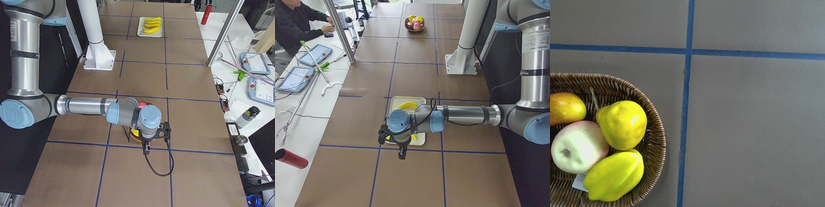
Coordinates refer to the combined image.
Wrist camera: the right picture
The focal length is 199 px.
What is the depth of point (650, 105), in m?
0.313
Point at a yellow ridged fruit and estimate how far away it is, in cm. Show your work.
Location: (615, 176)
Edges: (588, 194), (642, 156)
Size in pixels = sqrt((642 - 588)^2 + (194 - 156)^2) = 66 px
True size: about 9.9 cm
Depth = focal length * true size / size in pixels = 199 * 9.9 / 66 = 29.9 cm
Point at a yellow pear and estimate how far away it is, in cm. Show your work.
Location: (622, 124)
Edges: (614, 103), (635, 146)
Size in pixels = sqrt((635 - 614)^2 + (146 - 103)^2) = 48 px
True size: about 7.4 cm
Depth = focal length * true size / size in pixels = 199 * 7.4 / 48 = 30.7 cm
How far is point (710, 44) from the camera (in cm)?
34.7
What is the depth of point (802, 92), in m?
0.340
